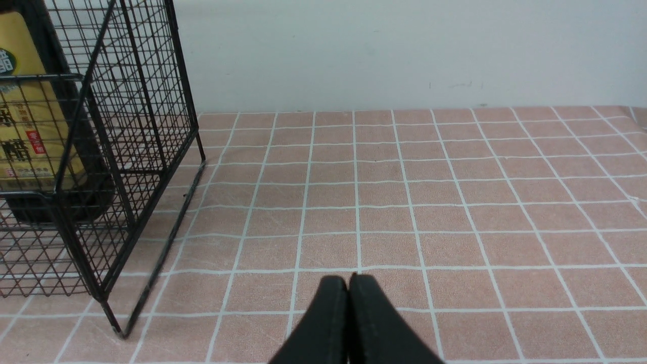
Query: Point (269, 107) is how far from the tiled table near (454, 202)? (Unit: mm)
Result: Approximately 287 mm.
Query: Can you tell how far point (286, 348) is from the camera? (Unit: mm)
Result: Around 81 mm.
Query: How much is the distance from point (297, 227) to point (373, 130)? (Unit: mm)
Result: Approximately 192 mm.
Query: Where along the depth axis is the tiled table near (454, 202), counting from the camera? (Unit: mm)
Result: 429 mm.
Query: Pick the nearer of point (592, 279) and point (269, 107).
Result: It's point (592, 279).
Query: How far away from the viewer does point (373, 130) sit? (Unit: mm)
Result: Maybe 548 mm.
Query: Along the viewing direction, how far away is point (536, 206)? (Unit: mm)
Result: Approximately 419 mm.
